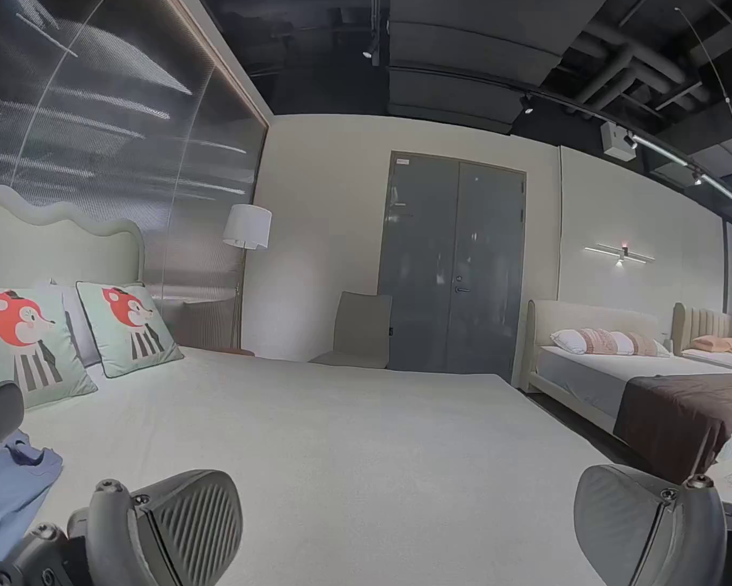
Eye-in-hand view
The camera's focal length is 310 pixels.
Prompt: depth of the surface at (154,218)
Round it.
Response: about 165 cm

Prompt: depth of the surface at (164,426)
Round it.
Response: about 57 cm

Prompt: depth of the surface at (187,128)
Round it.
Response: about 178 cm

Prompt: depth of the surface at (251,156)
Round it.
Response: about 286 cm

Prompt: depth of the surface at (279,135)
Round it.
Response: about 303 cm

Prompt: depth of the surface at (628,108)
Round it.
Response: about 257 cm

